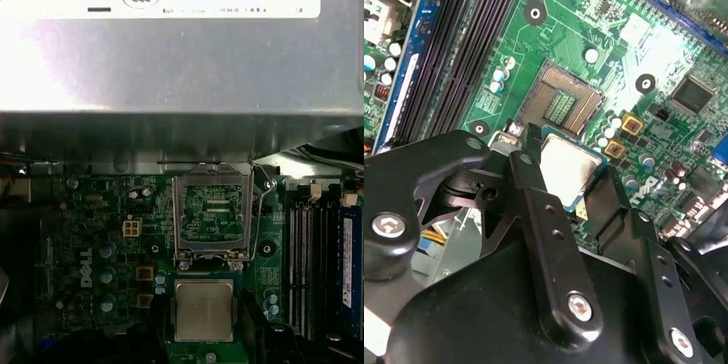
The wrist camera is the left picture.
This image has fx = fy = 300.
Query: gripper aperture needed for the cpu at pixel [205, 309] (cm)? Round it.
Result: about 3 cm
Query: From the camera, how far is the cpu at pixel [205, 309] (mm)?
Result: about 151 mm
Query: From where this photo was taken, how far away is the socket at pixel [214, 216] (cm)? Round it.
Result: about 20 cm
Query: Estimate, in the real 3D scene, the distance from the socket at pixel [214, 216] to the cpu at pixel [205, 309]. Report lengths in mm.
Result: about 67 mm
